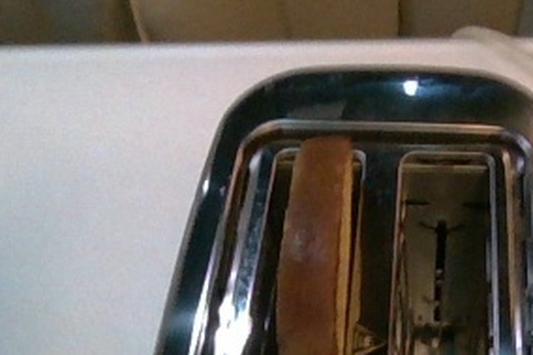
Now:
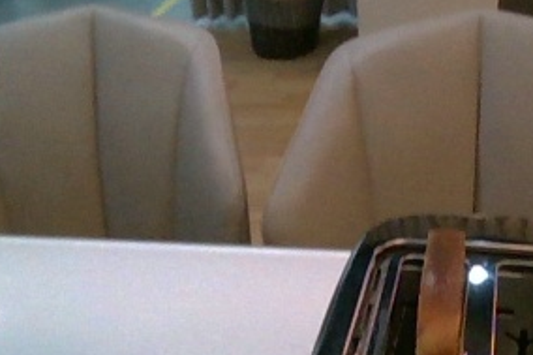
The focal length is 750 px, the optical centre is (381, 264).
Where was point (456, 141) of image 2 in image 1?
out of view
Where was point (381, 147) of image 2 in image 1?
out of view
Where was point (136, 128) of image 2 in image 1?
out of view
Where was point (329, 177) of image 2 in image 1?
out of view
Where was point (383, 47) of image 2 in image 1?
out of view
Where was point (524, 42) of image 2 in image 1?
out of view
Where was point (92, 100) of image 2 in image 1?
out of view
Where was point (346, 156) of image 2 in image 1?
out of view
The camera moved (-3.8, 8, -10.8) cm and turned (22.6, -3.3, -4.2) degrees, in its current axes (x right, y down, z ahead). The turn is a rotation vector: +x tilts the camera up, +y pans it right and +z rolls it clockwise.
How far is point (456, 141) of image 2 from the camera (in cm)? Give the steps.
Same point in image 1: out of view, so can't triangulate
Depth ≈ 89.3 cm
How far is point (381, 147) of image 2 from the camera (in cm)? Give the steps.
Same point in image 1: out of view, so can't triangulate
Depth ≈ 88.1 cm
